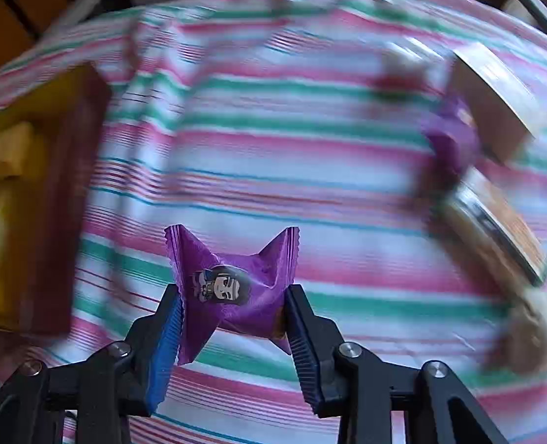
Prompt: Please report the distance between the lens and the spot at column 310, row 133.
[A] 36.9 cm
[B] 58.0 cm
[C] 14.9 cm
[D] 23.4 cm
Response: D

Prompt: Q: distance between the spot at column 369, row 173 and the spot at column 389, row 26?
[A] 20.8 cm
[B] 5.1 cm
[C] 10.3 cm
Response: A

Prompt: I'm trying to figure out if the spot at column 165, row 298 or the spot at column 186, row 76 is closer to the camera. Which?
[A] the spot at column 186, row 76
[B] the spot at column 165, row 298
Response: B

